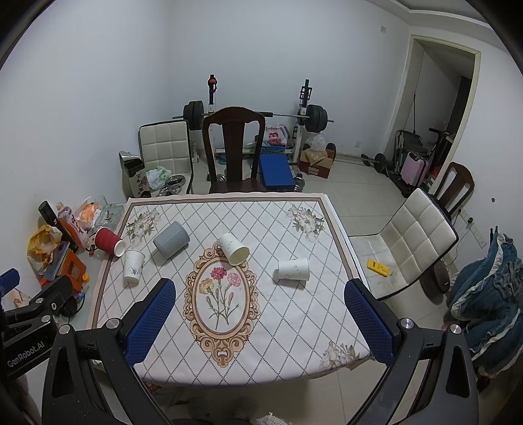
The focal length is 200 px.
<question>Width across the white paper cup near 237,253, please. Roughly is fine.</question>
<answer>A grasp on the white paper cup near 237,253 requires a jaw opening of about 6 centimetres.</answer>
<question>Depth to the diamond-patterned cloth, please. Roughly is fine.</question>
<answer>Relative to the camera, the diamond-patterned cloth sits at a depth of 47 centimetres.</answer>
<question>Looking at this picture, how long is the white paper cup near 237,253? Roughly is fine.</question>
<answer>At full length, the white paper cup near 237,253 measures close to 10 centimetres.</answer>
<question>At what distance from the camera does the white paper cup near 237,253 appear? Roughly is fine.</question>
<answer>The camera is separated from the white paper cup near 237,253 by 58 centimetres.</answer>
